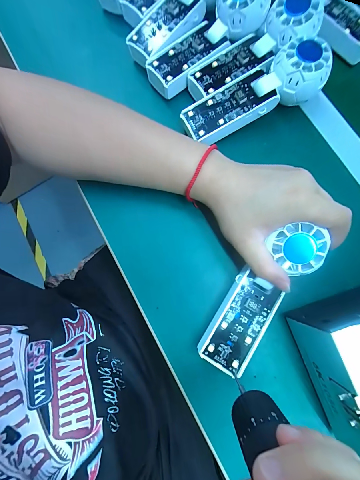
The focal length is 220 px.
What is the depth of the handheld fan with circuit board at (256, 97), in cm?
25.0
